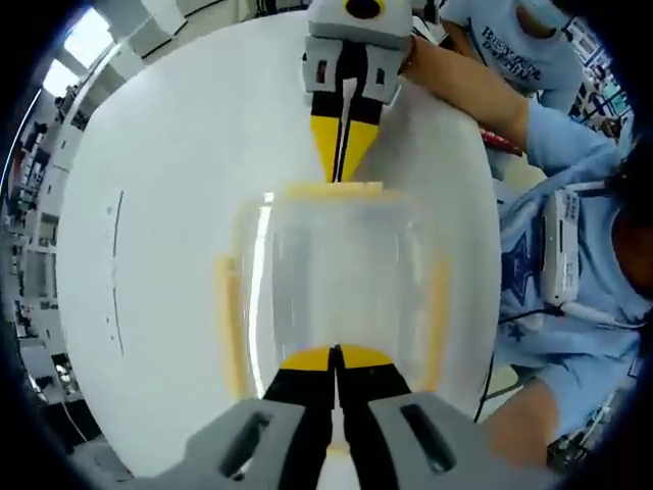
Which is closer to the camera if you compare the spot at pixel (200, 141) and the spot at pixel (388, 315)?
=> the spot at pixel (388, 315)
Along the viewing direction, how far away is the box at (333, 275)?
=> about 198 mm
how far the spot at pixel (183, 196) from the box at (333, 275)
=> about 204 mm
Tell me if the spot at pixel (186, 379) is beyond 90 mm from the camera. Write 1 for yes and 0 for no.
=> 1
Between the spot at pixel (186, 379) and the spot at pixel (388, 315), what's the distance?
=> about 265 mm
Estimate depth: the spot at pixel (229, 259).
=> about 203 mm
I'd like the distance from the camera to the spot at pixel (475, 251).
=> about 193 mm
